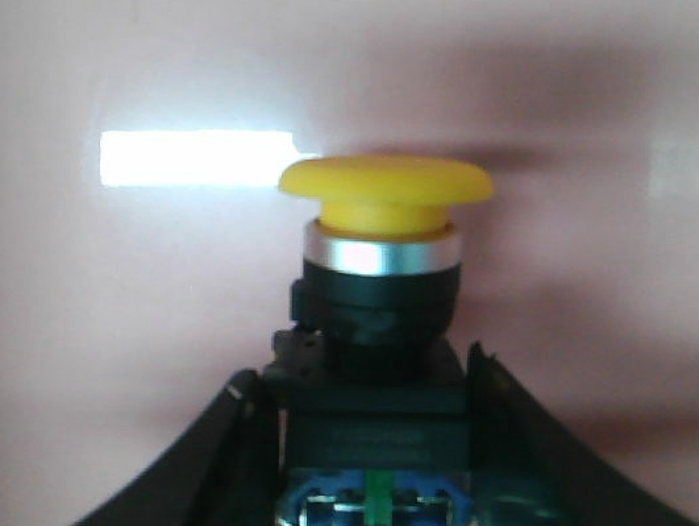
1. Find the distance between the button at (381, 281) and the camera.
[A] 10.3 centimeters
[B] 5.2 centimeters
A
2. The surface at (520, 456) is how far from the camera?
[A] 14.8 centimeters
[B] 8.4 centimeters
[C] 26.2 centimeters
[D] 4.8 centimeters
B
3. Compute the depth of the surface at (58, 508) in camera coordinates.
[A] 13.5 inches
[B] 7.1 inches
B
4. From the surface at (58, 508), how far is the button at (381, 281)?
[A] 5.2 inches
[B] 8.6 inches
A
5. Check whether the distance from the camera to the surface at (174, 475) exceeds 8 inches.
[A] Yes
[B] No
B
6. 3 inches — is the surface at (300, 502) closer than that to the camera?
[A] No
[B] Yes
A
